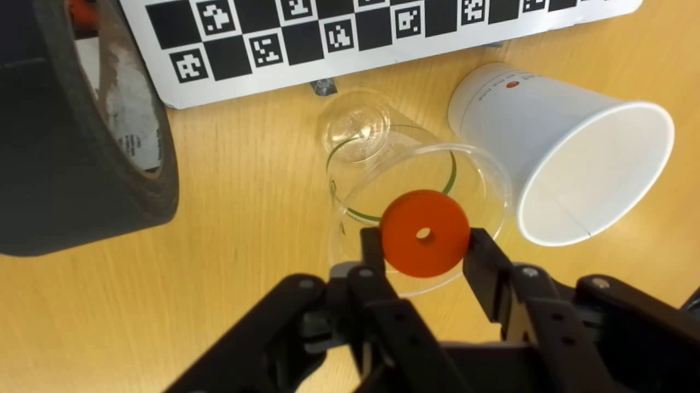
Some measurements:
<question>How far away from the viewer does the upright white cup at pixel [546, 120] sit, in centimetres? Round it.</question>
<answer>The distance between the lens and the upright white cup at pixel [546, 120] is 20 cm.</answer>
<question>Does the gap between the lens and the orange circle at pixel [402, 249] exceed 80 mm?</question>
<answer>Yes.</answer>
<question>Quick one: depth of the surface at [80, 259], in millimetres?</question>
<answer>The distance between the lens and the surface at [80, 259] is 271 mm.</answer>
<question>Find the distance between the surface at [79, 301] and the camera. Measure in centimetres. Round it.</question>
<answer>Along the camera's viewing axis, the surface at [79, 301] is 29 cm out.</answer>
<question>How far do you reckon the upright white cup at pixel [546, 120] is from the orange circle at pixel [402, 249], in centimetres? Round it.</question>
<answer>The distance of the upright white cup at pixel [546, 120] from the orange circle at pixel [402, 249] is about 10 cm.</answer>
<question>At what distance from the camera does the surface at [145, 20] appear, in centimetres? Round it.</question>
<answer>The surface at [145, 20] sits 19 cm from the camera.</answer>
